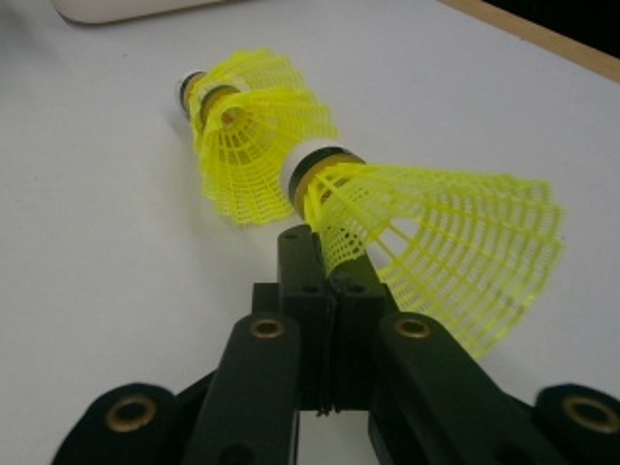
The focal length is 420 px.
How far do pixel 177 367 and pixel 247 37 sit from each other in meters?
0.269

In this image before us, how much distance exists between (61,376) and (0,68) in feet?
0.774

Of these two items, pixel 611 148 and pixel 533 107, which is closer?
pixel 611 148

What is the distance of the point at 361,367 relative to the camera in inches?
3.18

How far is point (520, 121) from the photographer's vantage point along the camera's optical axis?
28.1 cm

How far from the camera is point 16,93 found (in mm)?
249

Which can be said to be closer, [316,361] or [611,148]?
[316,361]

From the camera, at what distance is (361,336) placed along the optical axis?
80 millimetres

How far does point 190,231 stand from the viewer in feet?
0.626

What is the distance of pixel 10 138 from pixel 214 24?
0.186 metres

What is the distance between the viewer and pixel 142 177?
0.694ft

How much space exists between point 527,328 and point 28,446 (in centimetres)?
18.6

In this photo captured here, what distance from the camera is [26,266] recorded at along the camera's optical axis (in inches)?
6.63

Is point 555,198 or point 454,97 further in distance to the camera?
point 454,97

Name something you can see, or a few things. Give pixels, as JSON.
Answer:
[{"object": "yellow shuttlecock", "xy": [440, 241]}]

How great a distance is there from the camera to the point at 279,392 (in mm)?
57

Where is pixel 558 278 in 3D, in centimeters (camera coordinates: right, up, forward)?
(11.1, -2.0, 19.6)

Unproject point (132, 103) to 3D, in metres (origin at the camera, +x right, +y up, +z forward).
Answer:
(-0.110, 0.080, 0.254)
